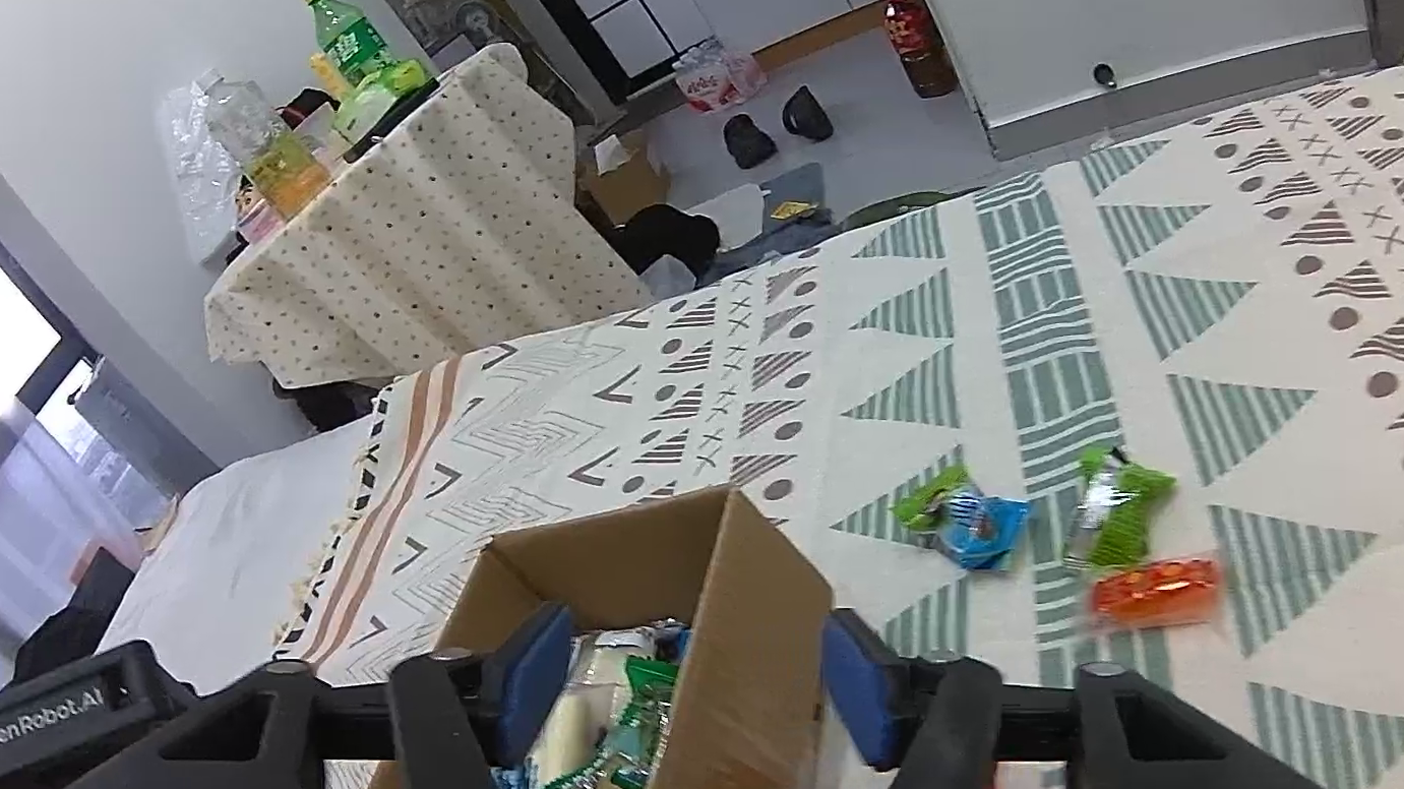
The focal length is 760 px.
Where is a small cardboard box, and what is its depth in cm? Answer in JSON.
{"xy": [635, 183], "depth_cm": 200.0}
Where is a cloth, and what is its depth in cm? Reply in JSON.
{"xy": [449, 243], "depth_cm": 85.3}
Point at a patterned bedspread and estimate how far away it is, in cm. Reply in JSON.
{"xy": [1252, 298], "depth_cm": 30.9}
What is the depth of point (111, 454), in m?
2.126
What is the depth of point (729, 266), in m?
1.608
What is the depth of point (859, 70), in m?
2.034
